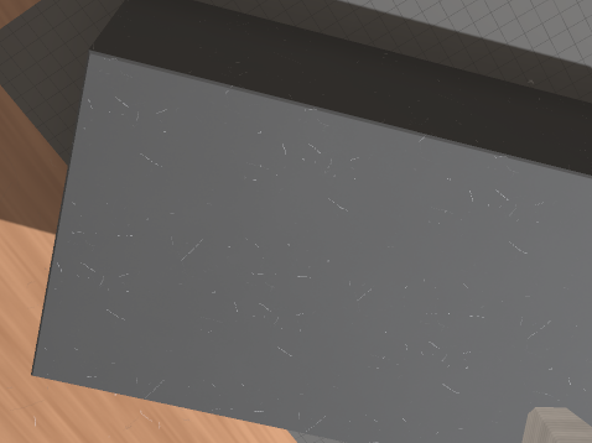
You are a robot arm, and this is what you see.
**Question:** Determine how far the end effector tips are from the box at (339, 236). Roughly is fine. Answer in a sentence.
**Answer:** The gap between the jaw tips and the box is about 17 centimeters.

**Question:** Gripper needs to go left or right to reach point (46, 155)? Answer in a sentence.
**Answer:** Horizontally, point (46, 155) is offset from the gripper to the left.

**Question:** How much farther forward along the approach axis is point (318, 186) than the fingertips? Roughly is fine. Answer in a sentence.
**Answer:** Counting only the direction the gripper points, point (318, 186) is ahead of the jaw tips by 16 centimeters.

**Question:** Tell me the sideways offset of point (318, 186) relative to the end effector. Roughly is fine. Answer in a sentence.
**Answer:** The horizontal offset in the image from the tool tip to point (318, 186) is 4 centimeters right.

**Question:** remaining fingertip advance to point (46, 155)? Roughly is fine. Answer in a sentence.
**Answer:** The forward offset of point (46, 155) from the gripper's fingertips along the gripper's pointing direction is 25 centimeters.

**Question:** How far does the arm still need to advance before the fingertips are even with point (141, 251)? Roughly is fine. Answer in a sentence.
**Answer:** Ignoring sideways offset, point (141, 251) is ahead of the fingertips along the gripper's axis by 16 centimeters.

